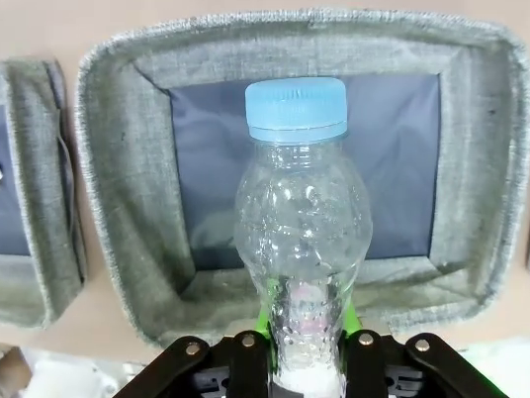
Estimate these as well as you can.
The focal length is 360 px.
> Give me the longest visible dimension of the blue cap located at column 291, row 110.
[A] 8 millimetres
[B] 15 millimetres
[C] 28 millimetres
[C]
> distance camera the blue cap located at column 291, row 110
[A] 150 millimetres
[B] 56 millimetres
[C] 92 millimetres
[C]
